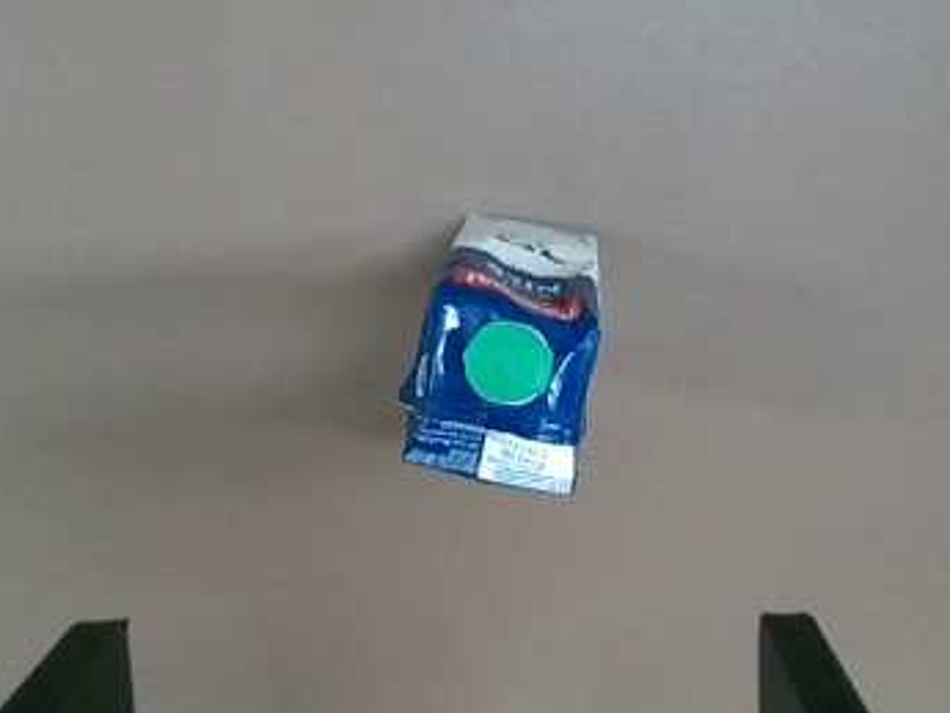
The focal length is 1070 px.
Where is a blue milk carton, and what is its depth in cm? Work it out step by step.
Pixel: (494, 392)
Opposite edges: (422, 335), (593, 368)
Size in the image = √((593 − 422)² + (368 − 335)²) = 174 px
Physical size ≈ 6.9 cm
Depth = focal length × physical size / size in the image = 1070 × 6.9 / 174 = 42.4 cm
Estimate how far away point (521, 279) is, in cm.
47.2
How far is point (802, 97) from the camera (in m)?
0.602
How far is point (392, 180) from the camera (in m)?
0.610
